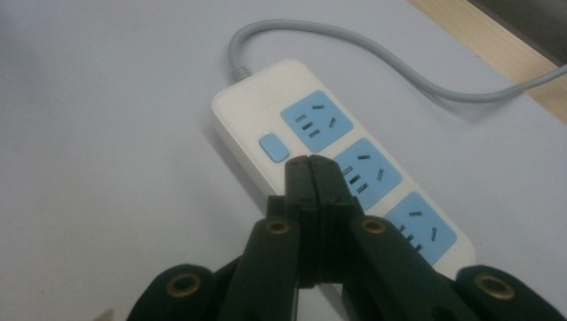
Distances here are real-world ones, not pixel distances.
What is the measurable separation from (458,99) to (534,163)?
0.07m

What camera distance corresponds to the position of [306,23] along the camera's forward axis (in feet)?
0.82

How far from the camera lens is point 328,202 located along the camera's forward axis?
0.08 meters

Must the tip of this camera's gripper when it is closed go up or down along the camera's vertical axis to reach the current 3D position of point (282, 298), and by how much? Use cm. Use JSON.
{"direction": "down", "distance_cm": 1.8}

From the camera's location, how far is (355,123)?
181mm

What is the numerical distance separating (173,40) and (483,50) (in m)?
0.29

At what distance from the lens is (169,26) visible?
236 mm

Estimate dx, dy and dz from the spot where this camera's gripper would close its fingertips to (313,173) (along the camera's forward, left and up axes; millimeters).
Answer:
(-7, -2, 2)

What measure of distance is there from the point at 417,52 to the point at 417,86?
0.130 ft

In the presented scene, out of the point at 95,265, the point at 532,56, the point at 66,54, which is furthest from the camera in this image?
the point at 532,56

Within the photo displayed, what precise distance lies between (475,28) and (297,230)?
1.098ft

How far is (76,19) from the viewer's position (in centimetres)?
22.8

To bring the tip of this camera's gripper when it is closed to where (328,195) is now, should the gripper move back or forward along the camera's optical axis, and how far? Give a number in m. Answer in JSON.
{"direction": "back", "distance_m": 0.026}

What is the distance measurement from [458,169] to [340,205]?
0.17m

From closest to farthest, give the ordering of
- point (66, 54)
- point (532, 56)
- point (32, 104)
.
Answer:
point (32, 104), point (66, 54), point (532, 56)

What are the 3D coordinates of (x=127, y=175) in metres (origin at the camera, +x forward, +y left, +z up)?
(0.181, 0.097, -0.010)

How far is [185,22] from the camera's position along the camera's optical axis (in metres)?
0.24

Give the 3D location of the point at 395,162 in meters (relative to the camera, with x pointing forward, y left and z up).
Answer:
(0.174, -0.067, -0.001)

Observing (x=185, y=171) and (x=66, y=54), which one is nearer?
(x=185, y=171)

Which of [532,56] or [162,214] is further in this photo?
[532,56]

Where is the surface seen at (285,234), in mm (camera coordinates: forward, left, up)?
(69, -1, -18)

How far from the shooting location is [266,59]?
0.23 metres

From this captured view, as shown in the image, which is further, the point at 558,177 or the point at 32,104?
the point at 558,177

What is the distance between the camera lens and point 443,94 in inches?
9.00

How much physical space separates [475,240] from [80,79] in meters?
0.29

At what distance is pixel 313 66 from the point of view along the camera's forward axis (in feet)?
0.78

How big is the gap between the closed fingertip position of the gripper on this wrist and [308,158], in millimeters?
17
